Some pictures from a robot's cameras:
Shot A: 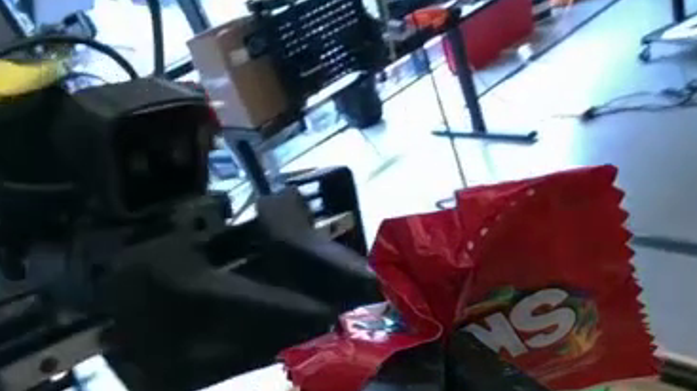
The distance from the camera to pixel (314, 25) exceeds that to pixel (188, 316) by 2.1m.
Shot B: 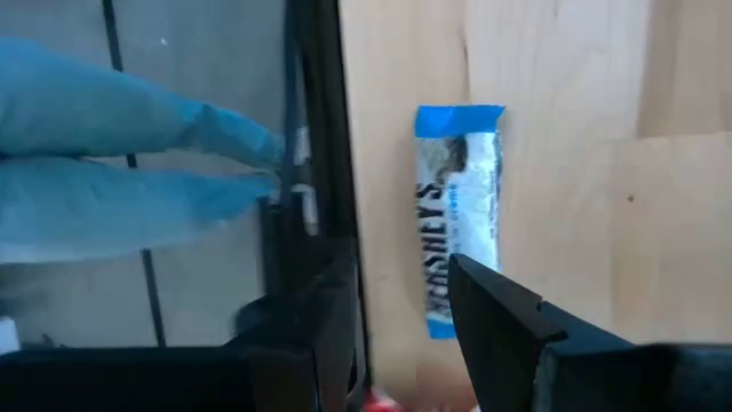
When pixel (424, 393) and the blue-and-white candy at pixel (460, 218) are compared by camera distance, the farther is pixel (424, 393).
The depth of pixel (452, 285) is 0.1m.
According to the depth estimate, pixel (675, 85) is 0.1m from the camera.
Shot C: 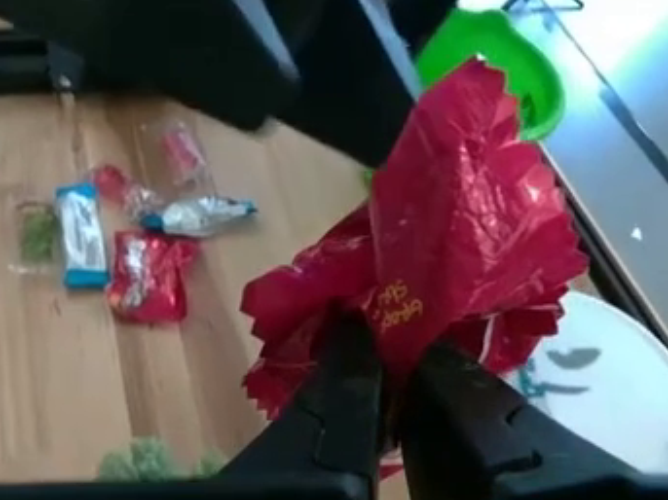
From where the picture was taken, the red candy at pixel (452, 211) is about 0.1m away.
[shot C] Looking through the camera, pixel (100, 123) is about 0.6m away.
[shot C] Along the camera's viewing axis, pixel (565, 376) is 0.5m out.
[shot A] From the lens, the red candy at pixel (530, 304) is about 0.1m away.
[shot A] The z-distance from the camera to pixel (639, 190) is 2.5m.
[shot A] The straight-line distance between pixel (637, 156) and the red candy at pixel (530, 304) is 2.9m.
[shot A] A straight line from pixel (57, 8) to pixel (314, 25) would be 1.4m long.
